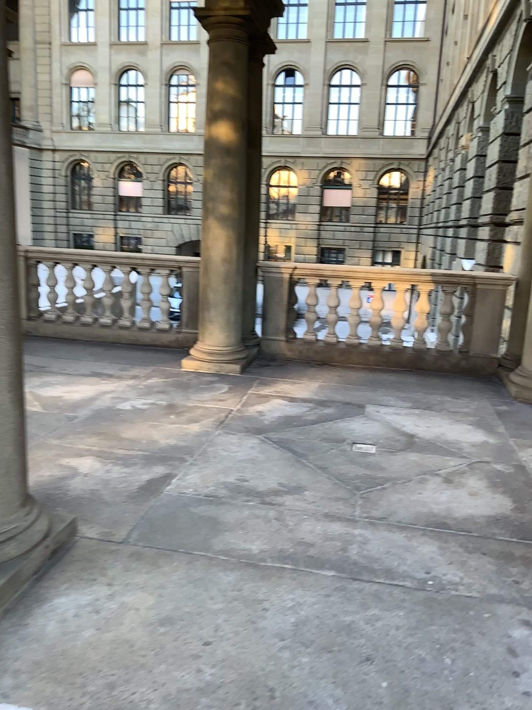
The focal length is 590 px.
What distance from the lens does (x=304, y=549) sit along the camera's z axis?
2.56 metres

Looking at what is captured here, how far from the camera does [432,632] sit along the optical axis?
80.6 inches

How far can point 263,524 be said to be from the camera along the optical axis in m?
2.76

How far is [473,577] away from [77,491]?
1.92m

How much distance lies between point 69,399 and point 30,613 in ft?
8.25

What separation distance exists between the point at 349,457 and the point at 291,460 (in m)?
0.37

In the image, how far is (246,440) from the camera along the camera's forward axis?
3.82 m

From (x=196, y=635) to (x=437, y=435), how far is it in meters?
2.53

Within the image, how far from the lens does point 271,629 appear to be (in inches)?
80.4

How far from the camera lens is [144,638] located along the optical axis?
6.48ft

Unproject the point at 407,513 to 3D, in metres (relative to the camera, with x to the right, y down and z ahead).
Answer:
(0.71, 0.82, 2.92)

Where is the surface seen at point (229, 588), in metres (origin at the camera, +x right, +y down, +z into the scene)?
(-0.13, 0.93, 2.27)

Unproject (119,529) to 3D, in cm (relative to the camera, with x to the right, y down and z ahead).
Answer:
(-66, 82, 264)

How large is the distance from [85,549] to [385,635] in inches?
49.8

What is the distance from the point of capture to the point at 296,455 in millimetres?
3627

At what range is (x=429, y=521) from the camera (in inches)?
112

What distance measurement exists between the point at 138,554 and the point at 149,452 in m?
1.14

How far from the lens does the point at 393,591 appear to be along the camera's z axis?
2279mm
